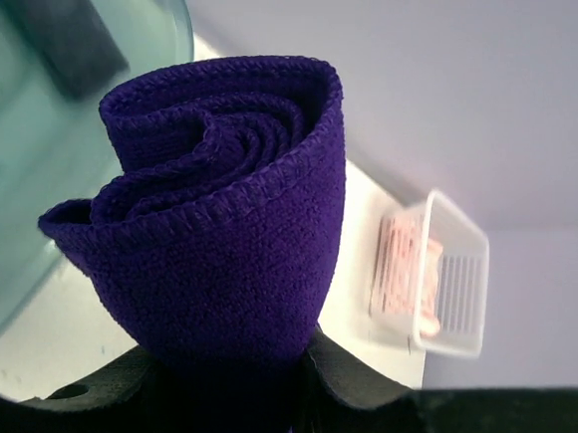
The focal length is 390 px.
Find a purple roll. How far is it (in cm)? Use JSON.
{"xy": [220, 229], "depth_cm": 6.4}
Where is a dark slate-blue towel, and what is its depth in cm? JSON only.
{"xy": [71, 45], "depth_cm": 30.6}
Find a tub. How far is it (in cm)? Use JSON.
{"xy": [0, 199], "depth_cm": 29.7}
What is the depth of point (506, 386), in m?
0.802
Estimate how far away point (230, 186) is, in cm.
6.2
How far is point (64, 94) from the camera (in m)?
0.328
